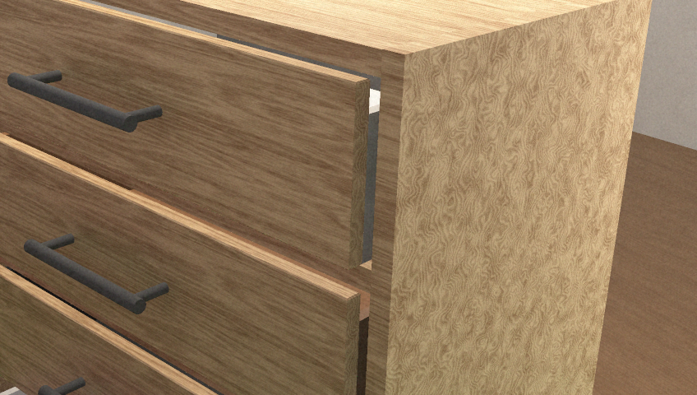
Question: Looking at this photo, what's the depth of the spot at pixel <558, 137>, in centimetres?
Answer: 66.6 cm

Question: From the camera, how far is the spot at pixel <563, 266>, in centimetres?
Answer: 72.9 cm

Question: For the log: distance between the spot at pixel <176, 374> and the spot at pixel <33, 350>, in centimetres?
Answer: 19.6 cm

